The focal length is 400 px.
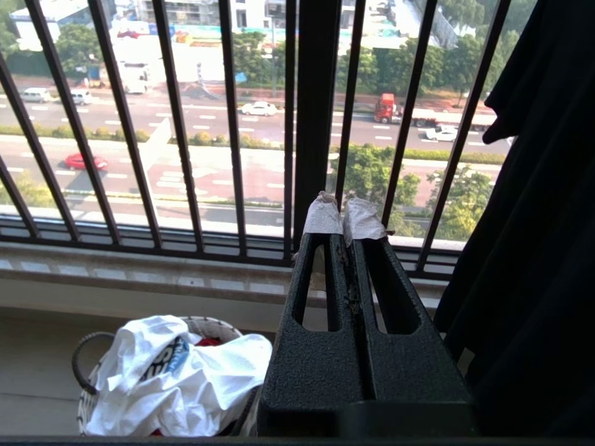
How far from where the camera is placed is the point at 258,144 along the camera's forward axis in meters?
0.971

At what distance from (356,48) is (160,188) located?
620 mm

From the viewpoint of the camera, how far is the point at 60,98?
92.3 cm

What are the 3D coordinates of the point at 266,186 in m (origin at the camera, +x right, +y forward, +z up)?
(-0.080, 1.061, 0.095)

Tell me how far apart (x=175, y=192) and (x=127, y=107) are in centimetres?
25.5

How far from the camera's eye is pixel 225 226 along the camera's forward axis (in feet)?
3.832

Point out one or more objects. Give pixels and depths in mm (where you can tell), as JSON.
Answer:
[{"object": "crumpled white T-shirt", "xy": [182, 377], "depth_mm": 817}, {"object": "black garment", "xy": [590, 217], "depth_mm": 408}, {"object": "laundry basket", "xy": [80, 359]}]

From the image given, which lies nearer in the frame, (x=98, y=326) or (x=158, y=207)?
(x=158, y=207)

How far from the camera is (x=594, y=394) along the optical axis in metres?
0.401

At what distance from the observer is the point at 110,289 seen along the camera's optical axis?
1.204 meters

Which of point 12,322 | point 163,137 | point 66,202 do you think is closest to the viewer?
point 163,137

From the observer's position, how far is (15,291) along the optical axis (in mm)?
1257

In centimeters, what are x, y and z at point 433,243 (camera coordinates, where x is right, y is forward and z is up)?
(38.1, 112.1, -5.6)

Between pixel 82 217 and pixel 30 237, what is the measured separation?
166mm

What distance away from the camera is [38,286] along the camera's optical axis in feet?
4.035

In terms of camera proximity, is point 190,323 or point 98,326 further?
point 98,326

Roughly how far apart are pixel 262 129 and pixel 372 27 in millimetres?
325

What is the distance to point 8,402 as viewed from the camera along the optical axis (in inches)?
45.70
